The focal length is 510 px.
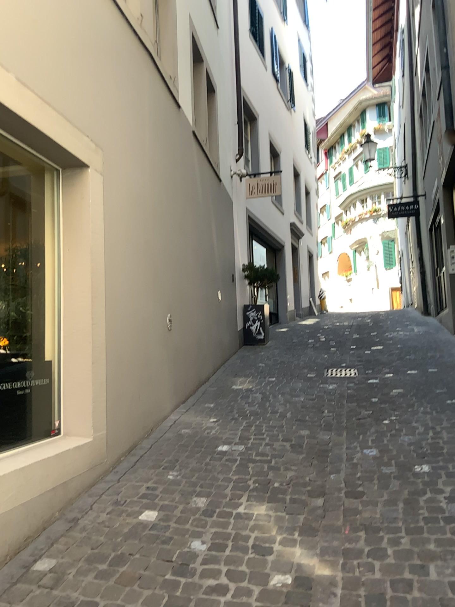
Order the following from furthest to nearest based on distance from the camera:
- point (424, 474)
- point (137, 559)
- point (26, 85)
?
point (424, 474) → point (26, 85) → point (137, 559)

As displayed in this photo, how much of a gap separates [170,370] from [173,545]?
2.39 metres

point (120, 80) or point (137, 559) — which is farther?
point (120, 80)

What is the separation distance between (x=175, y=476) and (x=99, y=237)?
5.27 feet

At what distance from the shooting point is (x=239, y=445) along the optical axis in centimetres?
370

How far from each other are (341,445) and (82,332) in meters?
1.94

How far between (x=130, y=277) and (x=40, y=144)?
1.20 meters

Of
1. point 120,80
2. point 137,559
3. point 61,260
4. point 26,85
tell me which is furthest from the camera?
point 120,80

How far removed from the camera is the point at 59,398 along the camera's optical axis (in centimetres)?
319

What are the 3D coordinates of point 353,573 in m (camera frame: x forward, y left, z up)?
(2.09, -0.52, -1.12)

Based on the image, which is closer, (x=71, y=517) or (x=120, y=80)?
(x=71, y=517)

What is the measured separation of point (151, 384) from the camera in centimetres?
419

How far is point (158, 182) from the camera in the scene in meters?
4.67

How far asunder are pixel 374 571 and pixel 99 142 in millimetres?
2960

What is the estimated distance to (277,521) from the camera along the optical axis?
2.56 m

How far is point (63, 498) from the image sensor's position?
2.77 m

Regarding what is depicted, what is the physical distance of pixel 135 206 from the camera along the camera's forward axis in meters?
4.02

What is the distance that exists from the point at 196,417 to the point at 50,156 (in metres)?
2.47

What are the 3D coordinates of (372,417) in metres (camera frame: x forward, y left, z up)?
(4.11, -1.17, -0.94)

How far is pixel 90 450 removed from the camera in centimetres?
308

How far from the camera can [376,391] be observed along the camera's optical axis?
15.9ft

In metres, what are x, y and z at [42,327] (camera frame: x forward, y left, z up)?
(3.25, 1.19, -0.16)
